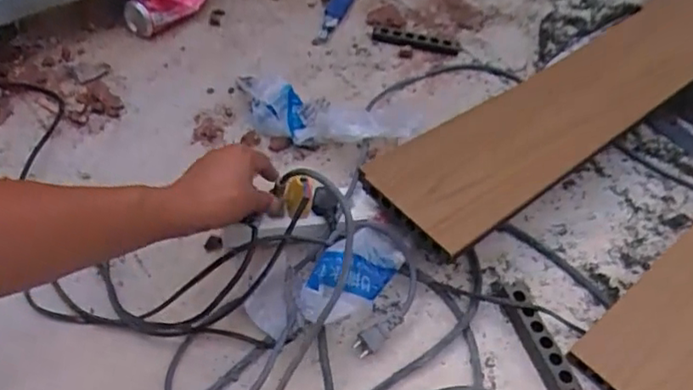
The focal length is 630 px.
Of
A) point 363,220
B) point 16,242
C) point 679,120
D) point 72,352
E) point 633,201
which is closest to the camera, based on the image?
point 16,242

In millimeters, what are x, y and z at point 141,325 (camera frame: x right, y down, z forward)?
(-217, 138, 655)

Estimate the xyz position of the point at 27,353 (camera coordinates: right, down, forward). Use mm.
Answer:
(-332, 165, 643)

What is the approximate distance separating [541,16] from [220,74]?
557 mm

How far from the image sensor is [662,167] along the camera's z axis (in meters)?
0.875

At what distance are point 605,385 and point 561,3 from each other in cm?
71.9

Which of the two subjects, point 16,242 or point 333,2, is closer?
point 16,242

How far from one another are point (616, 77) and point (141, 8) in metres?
0.672

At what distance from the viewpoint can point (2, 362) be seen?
63.6 centimetres

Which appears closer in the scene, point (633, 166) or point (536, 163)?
point (536, 163)

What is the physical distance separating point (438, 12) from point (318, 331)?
0.646 metres

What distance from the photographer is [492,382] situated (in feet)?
2.152

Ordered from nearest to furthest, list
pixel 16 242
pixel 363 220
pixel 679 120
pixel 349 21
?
pixel 16 242 → pixel 363 220 → pixel 679 120 → pixel 349 21

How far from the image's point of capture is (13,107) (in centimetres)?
83.7

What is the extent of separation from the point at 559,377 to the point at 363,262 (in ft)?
0.762

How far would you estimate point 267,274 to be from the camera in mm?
687

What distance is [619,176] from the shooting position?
85.4 cm

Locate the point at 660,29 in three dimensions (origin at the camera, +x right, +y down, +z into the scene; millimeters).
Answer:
(472, -248, 963)

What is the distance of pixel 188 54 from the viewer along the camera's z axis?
0.945 m

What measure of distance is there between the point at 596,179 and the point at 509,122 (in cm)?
17.3

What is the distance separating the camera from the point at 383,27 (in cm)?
101.4

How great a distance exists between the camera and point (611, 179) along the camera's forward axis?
2.796 feet
